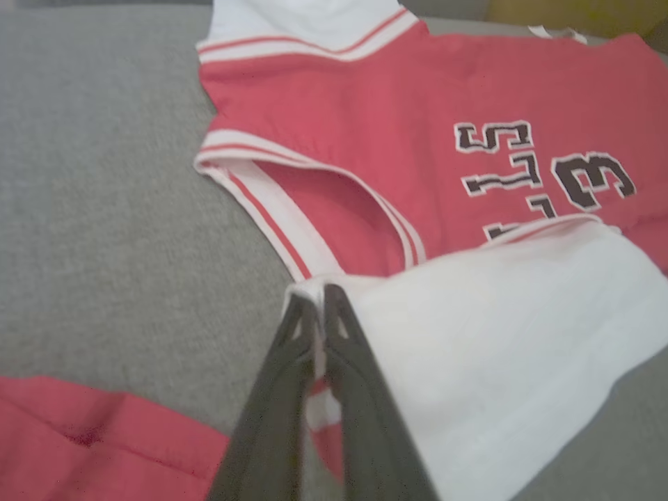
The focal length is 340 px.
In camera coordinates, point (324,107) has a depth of 19 centimetres.
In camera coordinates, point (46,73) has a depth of 16 centimetres.
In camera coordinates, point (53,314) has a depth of 11 centimetres.
